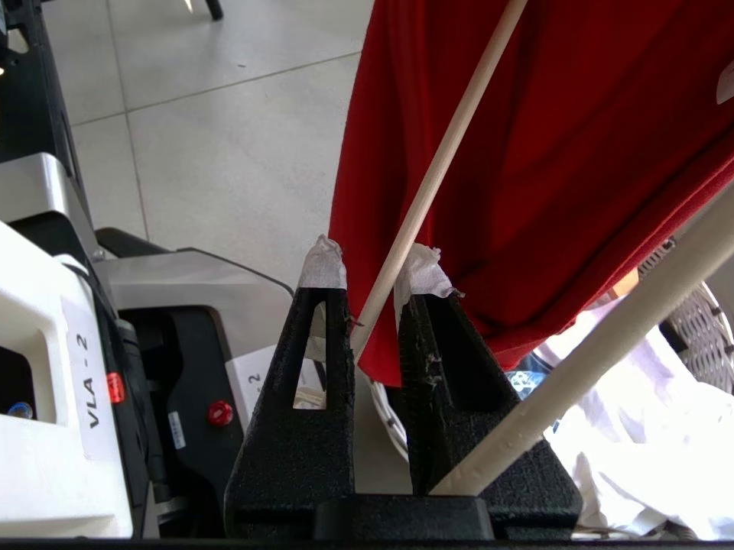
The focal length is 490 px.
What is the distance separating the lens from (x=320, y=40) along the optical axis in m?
1.083

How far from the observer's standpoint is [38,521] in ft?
0.671

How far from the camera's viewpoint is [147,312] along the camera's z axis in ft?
1.926

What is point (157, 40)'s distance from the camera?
1.078 meters

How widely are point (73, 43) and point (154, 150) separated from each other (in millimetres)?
385

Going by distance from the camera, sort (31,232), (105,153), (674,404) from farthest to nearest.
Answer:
(105,153)
(674,404)
(31,232)

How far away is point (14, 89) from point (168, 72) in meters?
0.743

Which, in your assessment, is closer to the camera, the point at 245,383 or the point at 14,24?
the point at 14,24

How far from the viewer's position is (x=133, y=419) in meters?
0.340

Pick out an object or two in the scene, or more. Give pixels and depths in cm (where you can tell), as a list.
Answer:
- hanger [433, 176]
- laundry basket [702, 336]: 52.0 cm

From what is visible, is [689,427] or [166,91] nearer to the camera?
[689,427]

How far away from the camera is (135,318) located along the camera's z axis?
0.590 metres

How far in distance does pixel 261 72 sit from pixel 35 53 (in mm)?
707

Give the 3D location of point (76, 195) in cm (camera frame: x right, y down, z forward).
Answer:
(-22.9, -6.3, 37.2)

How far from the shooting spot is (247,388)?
549 millimetres

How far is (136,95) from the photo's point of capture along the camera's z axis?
1.020m

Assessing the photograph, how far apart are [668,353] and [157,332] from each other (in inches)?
21.70

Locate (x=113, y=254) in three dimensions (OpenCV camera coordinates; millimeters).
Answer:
(-342, -28, 641)
